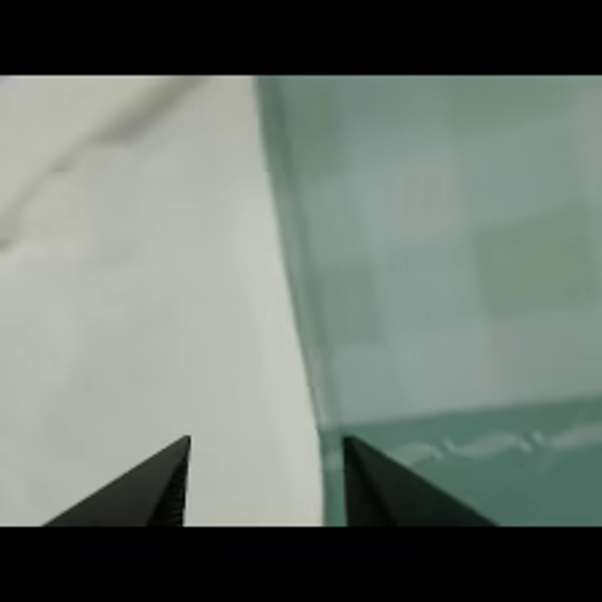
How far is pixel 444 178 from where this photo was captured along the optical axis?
248mm

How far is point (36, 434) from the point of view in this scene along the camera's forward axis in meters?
0.412

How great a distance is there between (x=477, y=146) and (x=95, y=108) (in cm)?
18.6

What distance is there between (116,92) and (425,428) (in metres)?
0.220

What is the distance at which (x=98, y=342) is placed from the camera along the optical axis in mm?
361

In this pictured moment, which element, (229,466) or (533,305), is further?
(229,466)

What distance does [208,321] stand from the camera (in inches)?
12.66

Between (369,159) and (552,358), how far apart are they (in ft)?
0.366

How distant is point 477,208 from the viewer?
0.808 feet

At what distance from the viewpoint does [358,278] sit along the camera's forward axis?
0.278 metres

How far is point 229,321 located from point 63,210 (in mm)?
114

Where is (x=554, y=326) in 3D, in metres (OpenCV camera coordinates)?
(0.118, -0.003, 0.248)

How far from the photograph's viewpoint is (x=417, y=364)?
279 millimetres

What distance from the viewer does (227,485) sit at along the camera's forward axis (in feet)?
1.162

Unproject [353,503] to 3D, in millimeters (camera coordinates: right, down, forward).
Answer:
(27, 50, 183)

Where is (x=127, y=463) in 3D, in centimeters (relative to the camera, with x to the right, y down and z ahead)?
(-8.3, 8.1, 38.5)

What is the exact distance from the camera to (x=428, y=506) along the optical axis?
141mm
